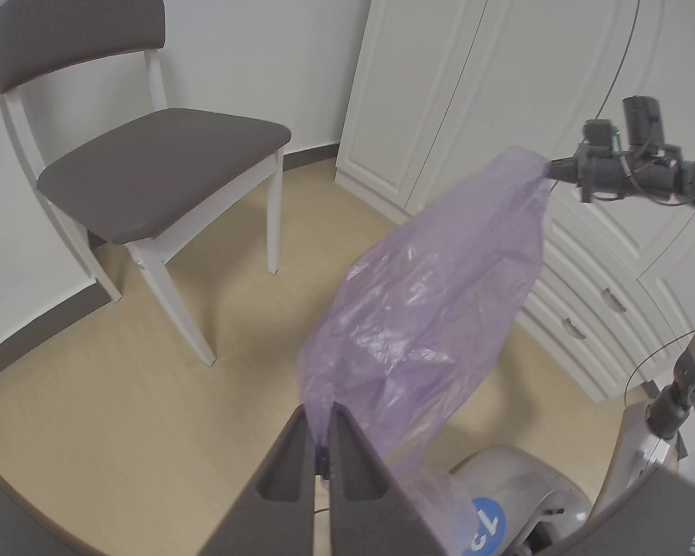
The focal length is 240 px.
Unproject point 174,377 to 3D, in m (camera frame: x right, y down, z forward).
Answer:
(-0.407, 0.241, 0.464)

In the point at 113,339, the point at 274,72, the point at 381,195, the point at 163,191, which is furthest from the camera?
the point at 381,195

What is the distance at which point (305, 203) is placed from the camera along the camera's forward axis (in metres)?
1.00

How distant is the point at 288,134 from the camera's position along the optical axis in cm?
41.1

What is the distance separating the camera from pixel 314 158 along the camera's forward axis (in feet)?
4.07

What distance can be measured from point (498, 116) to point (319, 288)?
2.495 feet

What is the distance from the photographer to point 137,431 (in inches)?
14.19

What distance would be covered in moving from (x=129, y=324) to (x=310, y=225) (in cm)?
70.0

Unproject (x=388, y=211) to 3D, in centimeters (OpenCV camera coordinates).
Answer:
(18.6, -29.1, 105.6)

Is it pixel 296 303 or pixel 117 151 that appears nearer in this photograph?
pixel 117 151

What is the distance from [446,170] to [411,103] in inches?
10.43

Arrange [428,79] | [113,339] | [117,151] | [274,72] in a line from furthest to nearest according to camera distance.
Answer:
[274,72] → [428,79] → [113,339] → [117,151]

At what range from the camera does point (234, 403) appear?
0.47 meters

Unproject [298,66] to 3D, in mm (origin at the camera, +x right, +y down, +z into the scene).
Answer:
(-175, -864, 781)

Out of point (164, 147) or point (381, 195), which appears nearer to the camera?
point (164, 147)

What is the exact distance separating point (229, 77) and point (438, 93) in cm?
70.6

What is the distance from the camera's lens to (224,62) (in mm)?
573

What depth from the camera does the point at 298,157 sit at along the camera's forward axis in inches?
45.39

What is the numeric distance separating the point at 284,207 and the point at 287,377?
2.246ft

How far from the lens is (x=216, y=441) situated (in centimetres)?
41.4

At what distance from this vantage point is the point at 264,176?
43.6cm

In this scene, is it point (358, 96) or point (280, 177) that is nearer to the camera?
point (280, 177)

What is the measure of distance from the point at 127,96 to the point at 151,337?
70.2 cm
